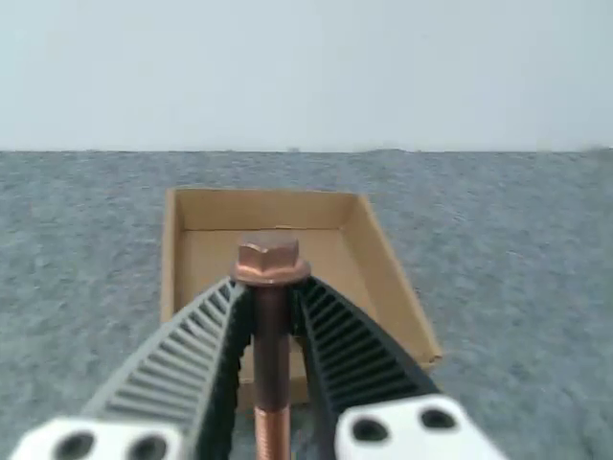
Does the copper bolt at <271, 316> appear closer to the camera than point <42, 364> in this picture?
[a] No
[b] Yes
b
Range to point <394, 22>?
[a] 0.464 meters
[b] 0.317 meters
a
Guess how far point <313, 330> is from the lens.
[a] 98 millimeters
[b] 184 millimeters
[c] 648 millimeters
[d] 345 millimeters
a
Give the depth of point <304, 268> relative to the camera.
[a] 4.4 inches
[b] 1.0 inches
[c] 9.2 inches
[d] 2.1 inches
a
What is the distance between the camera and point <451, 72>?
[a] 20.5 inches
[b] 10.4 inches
a
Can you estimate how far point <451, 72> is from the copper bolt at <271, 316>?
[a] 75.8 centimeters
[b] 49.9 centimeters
b
